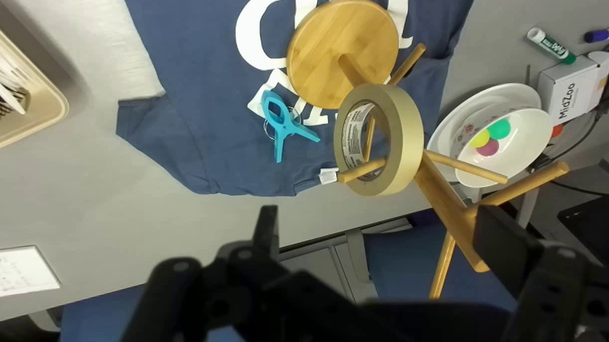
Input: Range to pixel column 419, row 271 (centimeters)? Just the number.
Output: 94.6
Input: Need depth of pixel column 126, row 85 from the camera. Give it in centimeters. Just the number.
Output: 47.9
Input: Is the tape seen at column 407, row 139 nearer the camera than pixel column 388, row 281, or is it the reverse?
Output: tape seen at column 407, row 139
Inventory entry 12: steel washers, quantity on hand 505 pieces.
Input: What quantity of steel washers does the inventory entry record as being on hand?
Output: The entry records 505 pieces on hand.
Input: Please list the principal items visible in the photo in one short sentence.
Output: Visible are a navy garment, a wooden stand, a roll of tape, a blue clamp, white bowls, markers, a white box and a beige tray.
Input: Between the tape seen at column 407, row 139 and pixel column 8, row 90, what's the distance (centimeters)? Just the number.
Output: 45.4
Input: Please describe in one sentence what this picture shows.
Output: The picture shows a grey work surface viewed from above a black gripper, with a dark blue garment, a wooden stand holding a roll of tape, a blue clamp, white bowls and assorted small items.
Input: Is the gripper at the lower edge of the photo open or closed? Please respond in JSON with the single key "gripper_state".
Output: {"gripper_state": "open"}
